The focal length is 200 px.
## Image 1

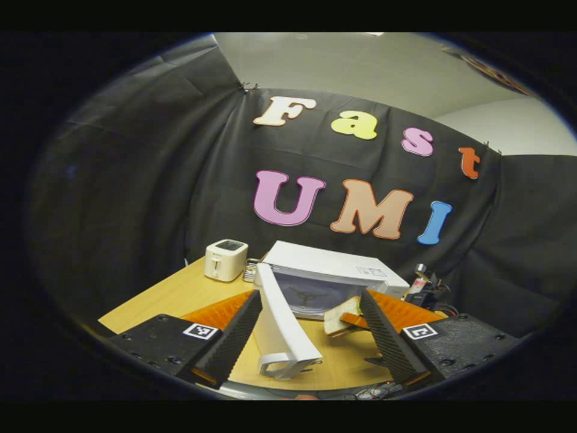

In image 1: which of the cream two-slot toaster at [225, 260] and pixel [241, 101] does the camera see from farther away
Pixel [241, 101].
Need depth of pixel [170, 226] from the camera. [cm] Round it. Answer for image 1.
78 cm.
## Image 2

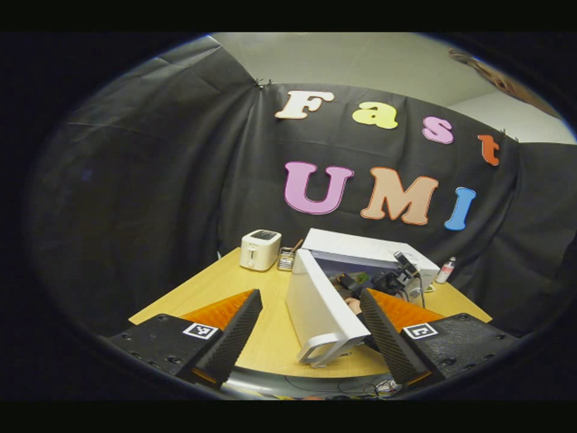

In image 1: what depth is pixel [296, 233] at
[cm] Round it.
87 cm.
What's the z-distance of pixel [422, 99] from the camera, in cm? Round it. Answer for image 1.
82 cm.
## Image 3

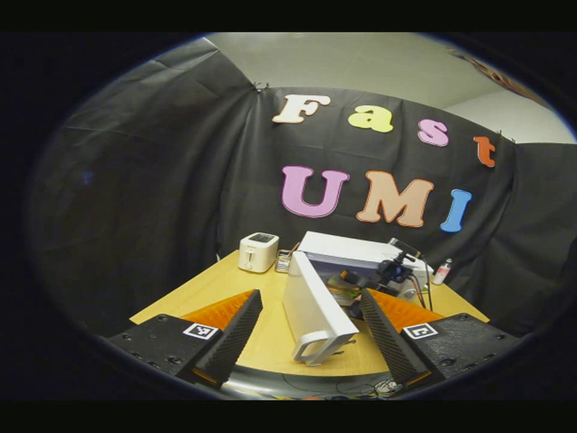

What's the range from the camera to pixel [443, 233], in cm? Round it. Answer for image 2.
73 cm.
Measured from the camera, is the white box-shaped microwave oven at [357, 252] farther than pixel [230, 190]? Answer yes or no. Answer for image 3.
No.
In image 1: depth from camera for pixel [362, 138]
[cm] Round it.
75 cm.
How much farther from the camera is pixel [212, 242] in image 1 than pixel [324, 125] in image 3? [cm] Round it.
12 cm.
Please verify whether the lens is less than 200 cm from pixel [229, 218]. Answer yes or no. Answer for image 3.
Yes.
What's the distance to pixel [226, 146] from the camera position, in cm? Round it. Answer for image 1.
84 cm.
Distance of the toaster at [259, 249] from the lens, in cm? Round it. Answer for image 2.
73 cm.
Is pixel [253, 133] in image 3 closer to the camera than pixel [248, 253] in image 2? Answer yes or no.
No.
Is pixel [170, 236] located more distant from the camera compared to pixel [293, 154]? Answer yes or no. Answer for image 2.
No.
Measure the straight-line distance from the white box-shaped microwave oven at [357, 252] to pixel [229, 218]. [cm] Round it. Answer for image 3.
66 cm.
